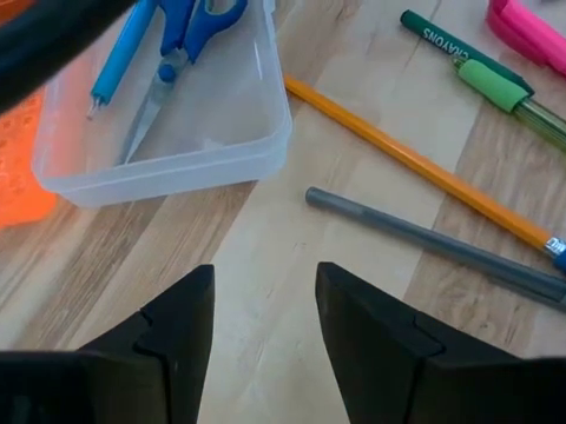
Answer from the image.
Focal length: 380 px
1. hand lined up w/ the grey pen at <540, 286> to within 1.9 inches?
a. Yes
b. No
b. No
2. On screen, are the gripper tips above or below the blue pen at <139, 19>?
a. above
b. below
b. below
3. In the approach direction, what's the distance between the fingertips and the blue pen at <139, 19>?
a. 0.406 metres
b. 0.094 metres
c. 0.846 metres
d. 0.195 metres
d. 0.195 metres
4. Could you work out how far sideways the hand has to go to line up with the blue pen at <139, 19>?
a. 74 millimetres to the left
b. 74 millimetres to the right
a. 74 millimetres to the left
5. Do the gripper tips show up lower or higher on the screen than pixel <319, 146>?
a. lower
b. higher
a. lower
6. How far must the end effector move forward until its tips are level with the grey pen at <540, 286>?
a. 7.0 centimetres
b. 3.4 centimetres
b. 3.4 centimetres
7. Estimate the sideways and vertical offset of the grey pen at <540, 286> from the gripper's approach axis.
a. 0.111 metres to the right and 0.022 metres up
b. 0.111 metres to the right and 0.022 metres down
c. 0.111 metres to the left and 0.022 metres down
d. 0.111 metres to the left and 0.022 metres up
b. 0.111 metres to the right and 0.022 metres down
